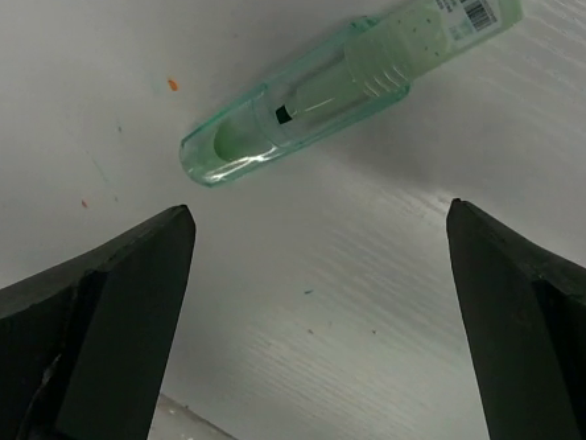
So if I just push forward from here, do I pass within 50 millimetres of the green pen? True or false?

True.

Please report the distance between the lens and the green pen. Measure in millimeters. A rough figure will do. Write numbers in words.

One hundred fifty-eight millimetres.

